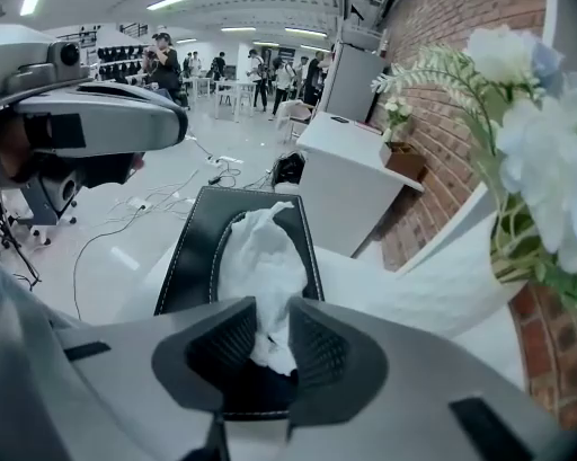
Q1. does the box at column 187, row 251 sit closer to the lens than point column 193, row 113 does
Return a boolean.
A1. True

Q2. If I'm looking through this camera, how far away is point column 414, row 222?
A2. 66.8 cm.

Q3. Where along the depth axis is point column 380, row 109, counting from the camera?
A3. 141.4 cm.

Q4. How far does point column 344, row 160 lie from the point of view of this shot?
A4. 66.5 cm.

Q5. Which is the more distant of point column 283, row 131 and point column 153, row 145?
A5. Point column 283, row 131.

